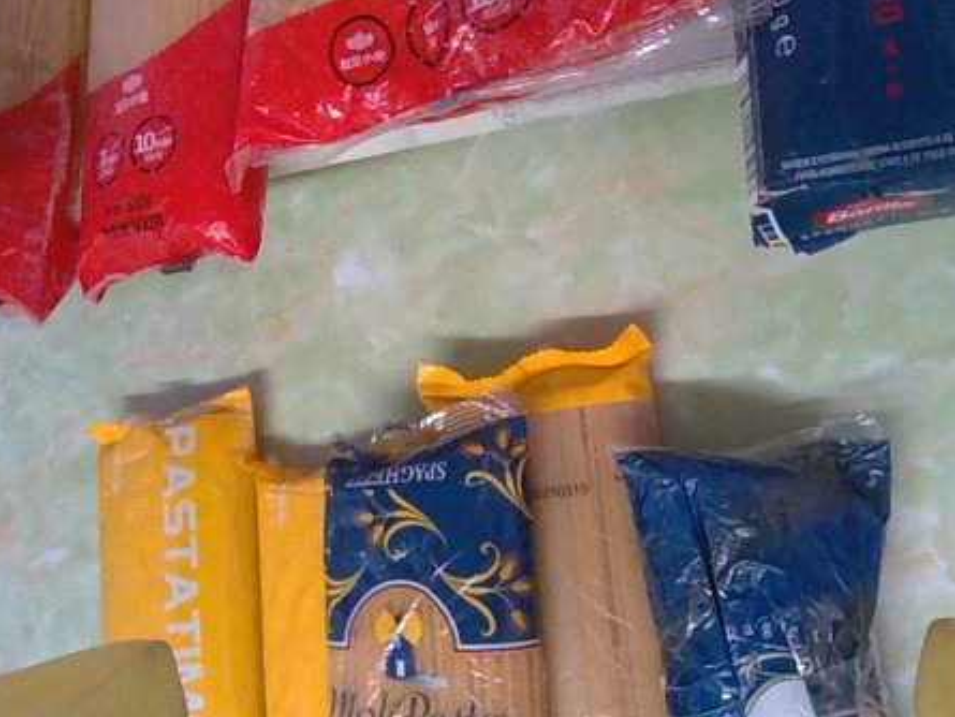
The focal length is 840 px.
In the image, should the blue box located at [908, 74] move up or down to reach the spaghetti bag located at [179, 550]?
Down.

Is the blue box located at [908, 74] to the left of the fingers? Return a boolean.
False

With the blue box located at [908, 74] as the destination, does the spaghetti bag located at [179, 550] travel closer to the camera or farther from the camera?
Closer.

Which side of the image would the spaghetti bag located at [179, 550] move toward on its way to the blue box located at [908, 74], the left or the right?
Right.

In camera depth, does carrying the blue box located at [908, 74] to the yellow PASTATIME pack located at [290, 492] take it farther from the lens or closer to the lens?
Farther.

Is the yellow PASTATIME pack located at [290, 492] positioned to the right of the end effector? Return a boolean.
False

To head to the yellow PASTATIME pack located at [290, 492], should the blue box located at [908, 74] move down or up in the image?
Down.

